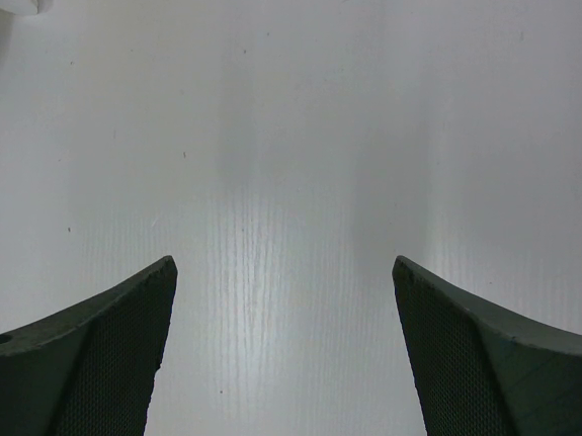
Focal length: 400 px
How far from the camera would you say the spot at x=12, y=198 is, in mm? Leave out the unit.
336
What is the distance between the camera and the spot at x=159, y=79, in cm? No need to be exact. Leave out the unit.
30
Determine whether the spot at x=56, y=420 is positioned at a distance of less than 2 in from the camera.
no
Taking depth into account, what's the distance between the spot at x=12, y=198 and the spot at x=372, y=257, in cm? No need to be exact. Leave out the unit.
31
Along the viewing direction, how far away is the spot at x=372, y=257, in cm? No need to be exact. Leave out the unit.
26
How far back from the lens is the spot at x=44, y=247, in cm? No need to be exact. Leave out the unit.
33
